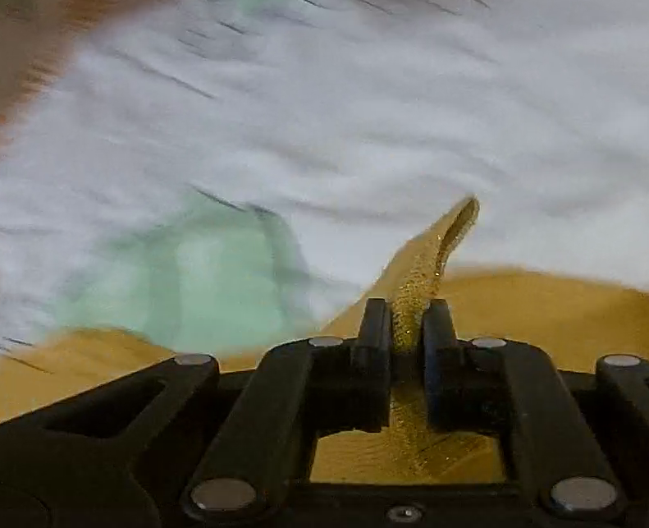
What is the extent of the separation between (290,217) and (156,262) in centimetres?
9.3

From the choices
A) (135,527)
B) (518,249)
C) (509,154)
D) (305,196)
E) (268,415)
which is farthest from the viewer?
(305,196)

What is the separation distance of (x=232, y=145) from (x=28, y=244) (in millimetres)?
211

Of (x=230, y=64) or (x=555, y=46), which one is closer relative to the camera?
(x=555, y=46)

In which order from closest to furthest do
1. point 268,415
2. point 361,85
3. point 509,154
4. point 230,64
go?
1. point 268,415
2. point 509,154
3. point 361,85
4. point 230,64

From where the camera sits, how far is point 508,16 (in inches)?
16.56

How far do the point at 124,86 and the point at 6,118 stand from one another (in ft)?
0.70

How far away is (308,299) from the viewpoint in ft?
1.04

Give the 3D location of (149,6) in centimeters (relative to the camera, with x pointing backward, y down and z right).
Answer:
(-77.7, -34.8, -25.3)

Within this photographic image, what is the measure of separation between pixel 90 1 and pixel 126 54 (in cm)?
28.0

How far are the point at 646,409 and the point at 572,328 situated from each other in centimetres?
18.3

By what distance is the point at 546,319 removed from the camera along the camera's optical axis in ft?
0.83

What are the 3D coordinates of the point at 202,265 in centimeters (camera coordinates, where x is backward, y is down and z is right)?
(-35.8, 0.2, -7.2)

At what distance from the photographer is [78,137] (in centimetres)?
58.4

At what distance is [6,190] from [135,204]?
217 millimetres

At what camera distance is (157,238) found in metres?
0.40

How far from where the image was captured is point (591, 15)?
1.235 feet

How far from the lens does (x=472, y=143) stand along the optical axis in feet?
1.14

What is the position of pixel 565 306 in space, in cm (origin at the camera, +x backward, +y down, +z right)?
(-25.3, 2.1, 10.4)

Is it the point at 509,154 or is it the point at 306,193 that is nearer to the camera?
the point at 509,154

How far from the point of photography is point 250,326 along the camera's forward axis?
1.074 ft

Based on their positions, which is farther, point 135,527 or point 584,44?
point 584,44

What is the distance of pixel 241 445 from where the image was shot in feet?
0.23
